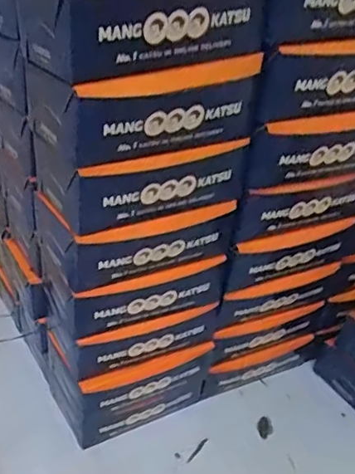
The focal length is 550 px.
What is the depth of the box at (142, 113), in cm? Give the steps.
Edges: (30, 119), (254, 108)
Real size: about 19.8 cm
Size in pixels = sqrt((254 - 30)^2 + (119 - 108)^2) = 224 px
Depth = focal length * real size / size in pixels = 550 * 19.8 / 224 = 48.6 cm
